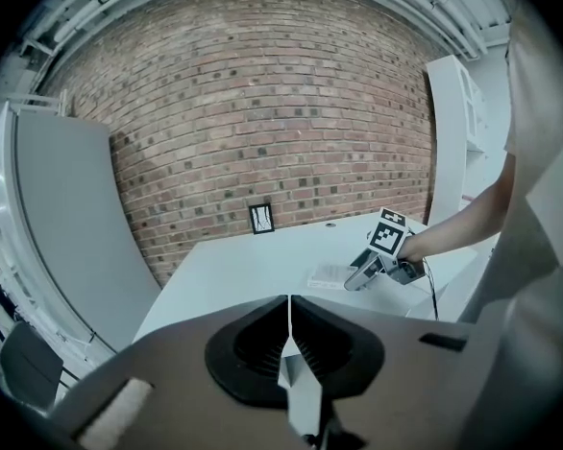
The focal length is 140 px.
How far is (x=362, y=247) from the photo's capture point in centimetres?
53.2

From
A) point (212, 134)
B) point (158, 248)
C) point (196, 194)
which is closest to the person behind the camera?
point (212, 134)

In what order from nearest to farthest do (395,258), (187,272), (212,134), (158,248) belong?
(395,258)
(187,272)
(212,134)
(158,248)

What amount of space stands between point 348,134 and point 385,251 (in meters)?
0.722

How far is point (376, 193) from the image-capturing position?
82.9 cm

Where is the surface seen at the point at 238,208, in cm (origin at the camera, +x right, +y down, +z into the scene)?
(-22.2, -8.5, 73.5)

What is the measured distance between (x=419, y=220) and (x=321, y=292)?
1296mm

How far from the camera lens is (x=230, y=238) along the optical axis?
759mm

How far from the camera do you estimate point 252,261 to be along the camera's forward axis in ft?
1.788

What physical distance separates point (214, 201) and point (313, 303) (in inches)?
28.80

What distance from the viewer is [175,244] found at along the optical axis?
74.3 centimetres

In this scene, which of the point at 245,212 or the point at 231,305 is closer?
the point at 231,305

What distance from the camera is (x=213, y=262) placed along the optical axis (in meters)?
0.562

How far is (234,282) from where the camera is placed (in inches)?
17.38

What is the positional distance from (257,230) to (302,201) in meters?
0.291

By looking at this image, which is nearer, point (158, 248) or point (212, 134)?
point (212, 134)

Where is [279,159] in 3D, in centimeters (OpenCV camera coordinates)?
(-1.3, -32.2, 67.9)

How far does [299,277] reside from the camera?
1.419 ft

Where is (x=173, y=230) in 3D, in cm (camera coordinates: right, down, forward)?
(-60.9, 3.3, 71.5)

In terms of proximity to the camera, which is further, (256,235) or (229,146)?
(256,235)

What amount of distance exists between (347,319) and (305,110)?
82.9cm

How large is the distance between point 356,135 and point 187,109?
2.922 ft

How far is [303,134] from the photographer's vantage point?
651 mm
